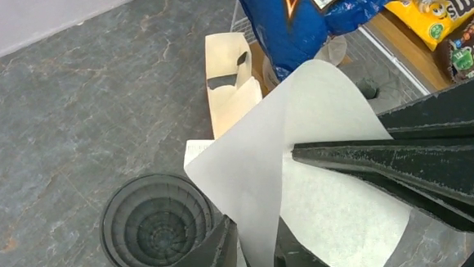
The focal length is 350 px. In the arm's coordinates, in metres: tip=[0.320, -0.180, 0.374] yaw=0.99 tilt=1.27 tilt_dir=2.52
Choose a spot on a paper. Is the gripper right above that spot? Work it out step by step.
Paper: pixel (345, 219)
Going straight down, the gripper lands at: (251, 220)
Gap right in the image ≈ 0.040 m
Gap up in the image ≈ 0.001 m
Image right, in the arm's axes = (cos(yaw), sin(yaw)) = (cos(0.99), sin(0.99)) = (0.549, 0.836)
Image up, in the arm's axes = (-sin(yaw), cos(yaw)) = (-0.836, 0.549)
Move = gap right × image right + gap up × image up = 0.040 × (0.549, 0.836) + 0.001 × (-0.836, 0.549) = (0.021, 0.034) m
Goal = tip + move = (0.320, -0.180) + (0.021, 0.034) = (0.341, -0.146) m
Distance to move = √(0.021² + 0.034²) = 0.040 m
Lined up (within 0.02 m)? 0.040 ≥ 0.02, so no
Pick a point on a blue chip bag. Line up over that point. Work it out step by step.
Blue chip bag: pixel (301, 11)
Going straight down, the gripper lands at: (251, 220)
Gap right in the image ≈ 0.069 m
Gap up in the image ≈ 0.256 m
Image right, in the arm's axes = (cos(yaw), sin(yaw)) = (cos(0.99), sin(0.99)) = (0.549, 0.836)
Image up, in the arm's axes = (-sin(yaw), cos(yaw)) = (-0.836, 0.549)
Move = gap right × image right + gap up × image up = 0.069 × (0.549, 0.836) + 0.256 × (-0.836, 0.549) = (-0.176, 0.198) m
Goal = tip + move = (0.320, -0.180) + (-0.176, 0.198) = (0.144, 0.018) m
Distance to move = √((-0.176)² + 0.198²) = 0.265 m
Lined up before moving (within 0.02 m)? 0.265 ≥ 0.02, so no
